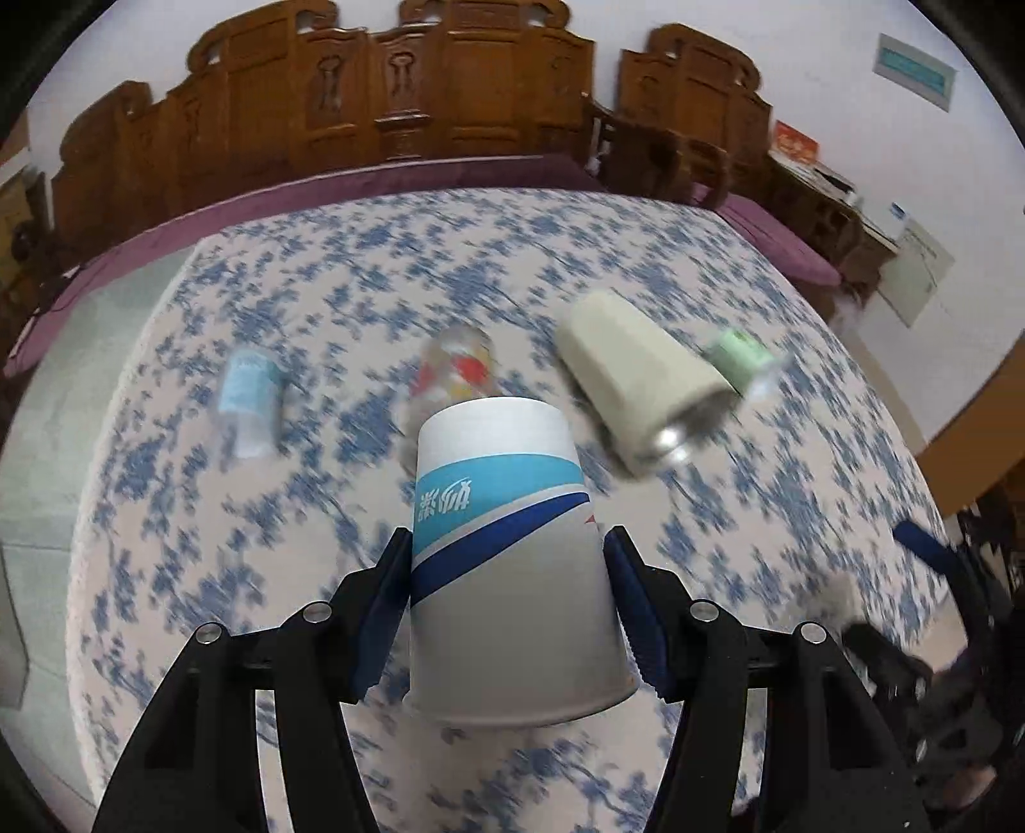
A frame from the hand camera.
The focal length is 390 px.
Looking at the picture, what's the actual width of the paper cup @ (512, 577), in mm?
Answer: About 52 mm.
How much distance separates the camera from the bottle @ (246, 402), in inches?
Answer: Roughly 8.9 in.
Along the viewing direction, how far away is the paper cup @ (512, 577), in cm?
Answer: I'd say 8.9 cm.
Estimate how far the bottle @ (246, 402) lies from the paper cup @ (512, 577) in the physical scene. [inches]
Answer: Approximately 9.2 in.
